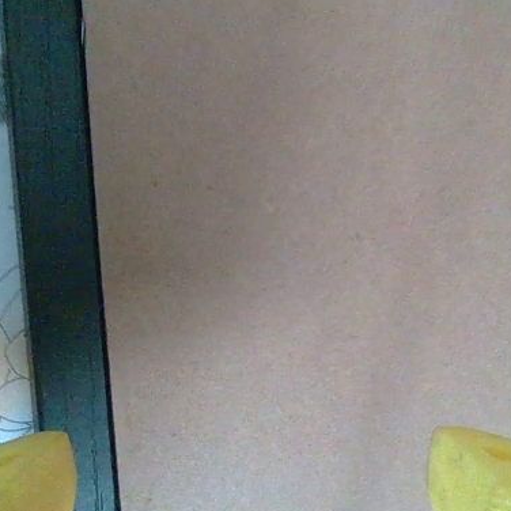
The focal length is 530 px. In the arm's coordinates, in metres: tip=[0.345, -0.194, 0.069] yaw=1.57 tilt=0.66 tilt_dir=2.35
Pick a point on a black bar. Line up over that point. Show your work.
Black bar: pixel (41, 2)
Spot straight below the gripper: (164, 396)
Gap right in the image ~ -0.028 m
Gap up in the image ~ 0.094 m
Image right, in the arm's axes = (cos(yaw), sin(yaw)) = (cos(1.57), sin(1.57)) = (0.001, 1.000)
Image up, in the arm's axes = (-sin(yaw), cos(yaw)) = (-1.000, 0.001)
Move = gap right * image right + gap up * image up = -0.028 * (0.001, 1.000) + 0.094 * (-1.000, 0.001) = (-0.094, -0.028) m
New position = tip + move = (0.345, -0.194) + (-0.094, -0.028) = (0.251, -0.222) m
Length of the move = sqrt((-0.094)**2 + (-0.028)**2) = 0.098 m
Lined up to begin with (within 0.02 m)? 0.098 >= 0.02, so no
